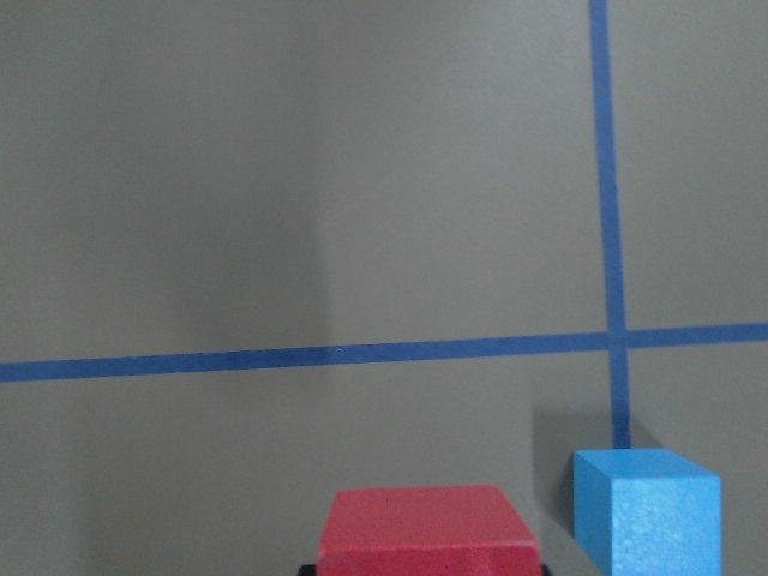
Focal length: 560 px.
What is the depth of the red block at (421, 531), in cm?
13.7
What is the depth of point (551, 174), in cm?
29.6
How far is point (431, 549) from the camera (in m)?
0.128
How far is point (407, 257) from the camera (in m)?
0.295
